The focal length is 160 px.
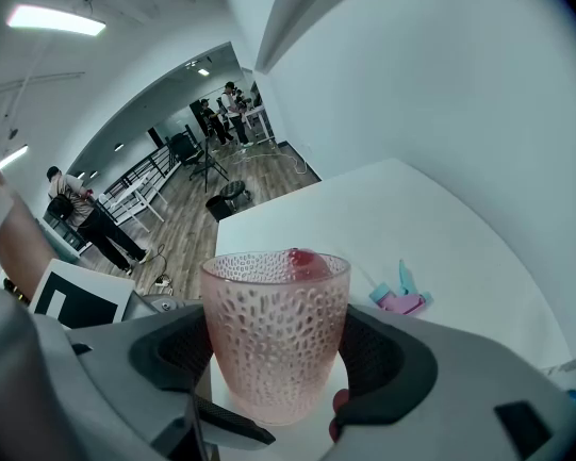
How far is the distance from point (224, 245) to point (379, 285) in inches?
13.69

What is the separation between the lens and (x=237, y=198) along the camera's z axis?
210.4 cm

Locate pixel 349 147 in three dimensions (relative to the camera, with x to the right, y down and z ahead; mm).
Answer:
(361, -476, 845)

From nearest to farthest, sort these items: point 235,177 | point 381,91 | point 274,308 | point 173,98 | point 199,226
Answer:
point 274,308 → point 381,91 → point 199,226 → point 235,177 → point 173,98

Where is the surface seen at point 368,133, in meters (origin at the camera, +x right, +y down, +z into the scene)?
(0.365, -0.428, 0.619)

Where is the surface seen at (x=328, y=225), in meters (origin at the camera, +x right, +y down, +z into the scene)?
(0.089, -0.012, 0.349)

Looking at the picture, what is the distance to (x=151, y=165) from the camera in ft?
11.415

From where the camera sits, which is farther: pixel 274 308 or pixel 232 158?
pixel 232 158

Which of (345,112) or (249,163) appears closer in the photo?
(345,112)

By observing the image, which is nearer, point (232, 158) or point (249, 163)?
point (249, 163)

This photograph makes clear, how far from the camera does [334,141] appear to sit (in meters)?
1.003

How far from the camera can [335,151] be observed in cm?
106.5

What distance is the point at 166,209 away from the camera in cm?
264.9

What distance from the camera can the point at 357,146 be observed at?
2.501ft

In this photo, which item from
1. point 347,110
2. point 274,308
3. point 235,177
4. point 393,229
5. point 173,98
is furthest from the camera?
point 173,98

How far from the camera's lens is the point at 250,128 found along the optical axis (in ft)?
13.085

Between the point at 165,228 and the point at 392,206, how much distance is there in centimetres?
285.7

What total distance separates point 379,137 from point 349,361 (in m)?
0.746

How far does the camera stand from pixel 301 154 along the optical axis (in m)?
2.301

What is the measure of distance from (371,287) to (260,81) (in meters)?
3.400

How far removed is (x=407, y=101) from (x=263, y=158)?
2882 mm

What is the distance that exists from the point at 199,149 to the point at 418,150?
13.370 feet

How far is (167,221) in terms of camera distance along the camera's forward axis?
2291mm
